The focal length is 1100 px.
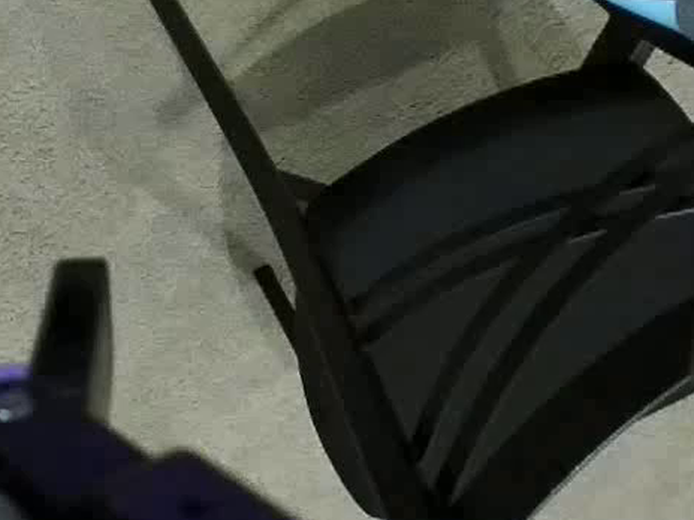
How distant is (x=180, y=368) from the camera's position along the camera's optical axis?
159.5 cm

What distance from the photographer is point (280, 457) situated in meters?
1.773

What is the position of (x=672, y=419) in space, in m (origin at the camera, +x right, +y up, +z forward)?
(0.597, -0.293, 2.161)

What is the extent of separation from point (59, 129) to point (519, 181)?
0.592m

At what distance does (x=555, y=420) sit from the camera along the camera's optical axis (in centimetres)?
60.8

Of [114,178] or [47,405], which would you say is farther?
[114,178]

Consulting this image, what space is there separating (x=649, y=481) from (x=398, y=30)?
3.983 feet

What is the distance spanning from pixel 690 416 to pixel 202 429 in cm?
99.0

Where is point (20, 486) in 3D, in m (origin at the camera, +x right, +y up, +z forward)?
(-0.031, -0.021, 0.102)

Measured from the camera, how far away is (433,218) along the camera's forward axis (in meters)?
1.014

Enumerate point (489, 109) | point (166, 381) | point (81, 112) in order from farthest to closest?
1. point (166, 381)
2. point (81, 112)
3. point (489, 109)

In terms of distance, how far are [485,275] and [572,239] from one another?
0.061 m

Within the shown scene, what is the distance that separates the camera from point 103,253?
143.9 cm

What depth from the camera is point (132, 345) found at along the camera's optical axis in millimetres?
1542

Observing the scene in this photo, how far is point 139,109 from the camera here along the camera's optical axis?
1342mm

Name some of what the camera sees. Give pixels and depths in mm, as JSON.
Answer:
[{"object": "black chair", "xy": [515, 142], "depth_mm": 1019}]

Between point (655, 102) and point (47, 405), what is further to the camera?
point (655, 102)

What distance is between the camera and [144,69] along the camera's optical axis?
4.308 feet
